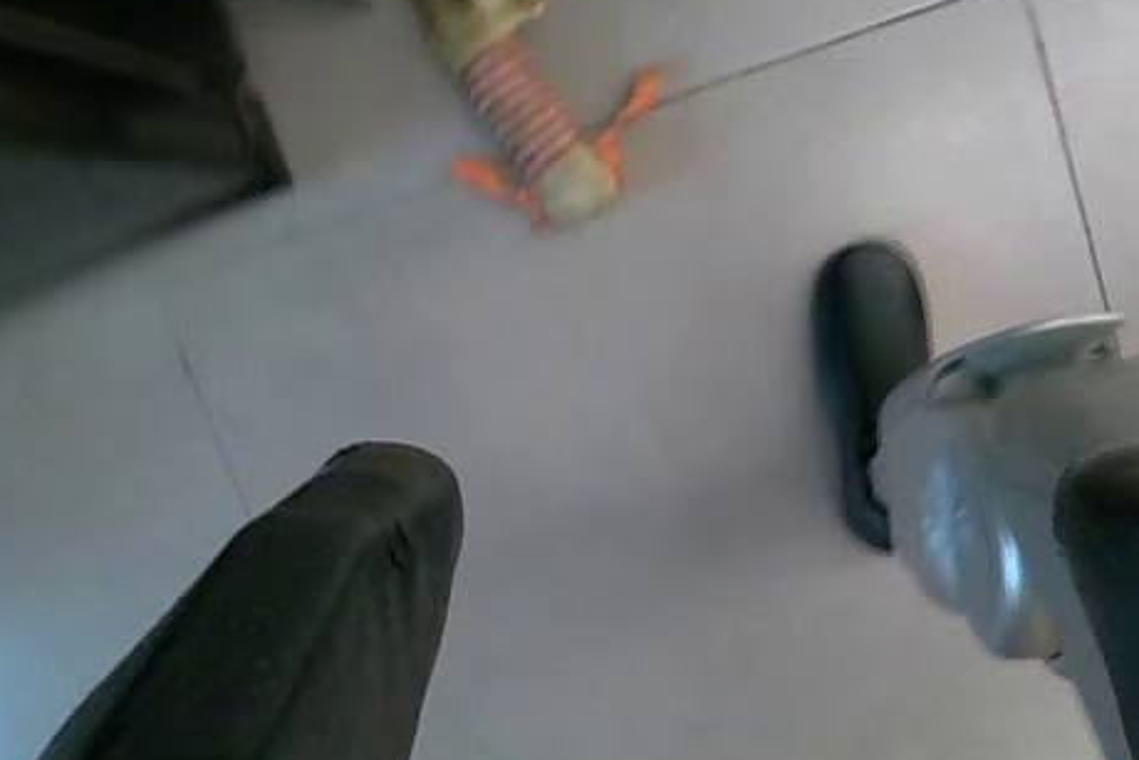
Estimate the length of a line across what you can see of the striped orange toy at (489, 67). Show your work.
Real size ~ 14.9 cm
Edge pixels: (417, 7), (622, 179)
Size in the image = sqrt((622 - 417)**2 + (179 - 7)**2) = 268 px
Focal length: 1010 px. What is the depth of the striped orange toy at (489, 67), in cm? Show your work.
Depth = focal length * real size / size in the image = 1010 * 14.9 / 268 = 56.2 cm
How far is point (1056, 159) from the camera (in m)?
0.584
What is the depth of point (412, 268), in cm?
62.4
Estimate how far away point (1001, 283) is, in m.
0.601
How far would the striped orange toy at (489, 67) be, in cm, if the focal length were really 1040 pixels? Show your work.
Depth = focal length * real size / size in the image = 1040 * 14.9 / 268 = 57.8 cm
